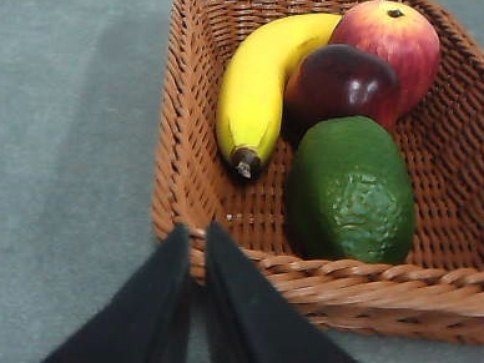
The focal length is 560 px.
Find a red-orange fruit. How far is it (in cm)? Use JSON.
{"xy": [389, 40], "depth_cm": 33.6}
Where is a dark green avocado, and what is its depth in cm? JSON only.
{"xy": [353, 192], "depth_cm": 23.9}
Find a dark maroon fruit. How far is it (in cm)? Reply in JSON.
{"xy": [346, 81], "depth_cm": 30.2}
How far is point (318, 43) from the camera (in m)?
0.39
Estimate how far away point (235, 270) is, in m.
0.10
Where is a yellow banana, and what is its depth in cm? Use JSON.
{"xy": [257, 89], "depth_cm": 31.7}
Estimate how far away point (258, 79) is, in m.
0.33
